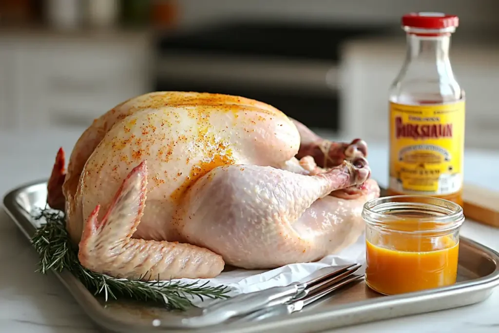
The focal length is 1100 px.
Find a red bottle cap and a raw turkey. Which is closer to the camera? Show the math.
Red bottle cap: at (430, 20), depth ≈ 127.6 cm
Raw turkey: at (207, 189), depth ≈ 109.1 cm
Depths: 109.1 < 127.6
Closer to the camera: raw turkey
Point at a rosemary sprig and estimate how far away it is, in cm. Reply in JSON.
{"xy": [105, 284], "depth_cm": 104.2}
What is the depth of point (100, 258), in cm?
104.9
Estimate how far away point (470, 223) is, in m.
1.34
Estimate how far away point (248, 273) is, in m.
1.12
